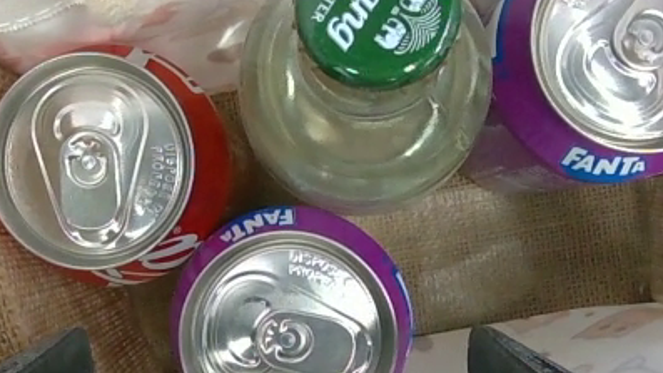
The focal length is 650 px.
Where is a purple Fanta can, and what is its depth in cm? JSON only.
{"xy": [630, 34], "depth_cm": 15.1}
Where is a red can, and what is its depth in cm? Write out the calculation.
Location: (106, 156)
Endpoints: (17, 82), (198, 244)
Apparent size = √((198 - 17)² + (244 - 82)²) = 243 px
Actual size ≈ 6.0 cm
Distance = focal length × actual size / apparent size = 650 × 6.0 / 243 = 16.0 cm
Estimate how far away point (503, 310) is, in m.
0.266
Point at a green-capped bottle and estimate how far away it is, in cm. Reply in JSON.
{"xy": [366, 64], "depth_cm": 10.3}
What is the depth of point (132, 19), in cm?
15.6
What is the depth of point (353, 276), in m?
0.159
